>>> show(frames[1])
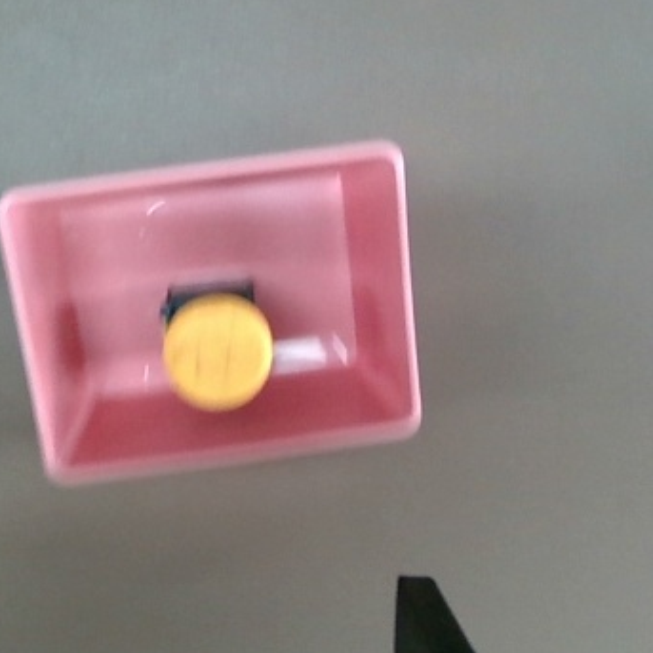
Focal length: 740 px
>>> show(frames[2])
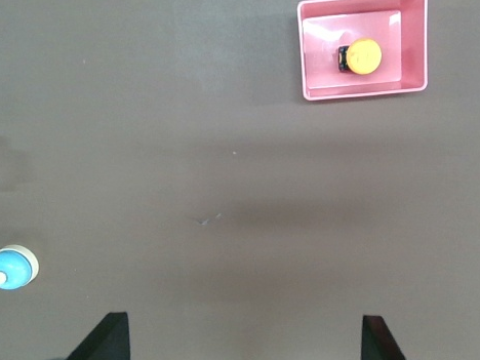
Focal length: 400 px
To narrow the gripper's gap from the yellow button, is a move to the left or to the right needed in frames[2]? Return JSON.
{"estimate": "right"}

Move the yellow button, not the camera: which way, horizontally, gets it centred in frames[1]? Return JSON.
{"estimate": "right"}

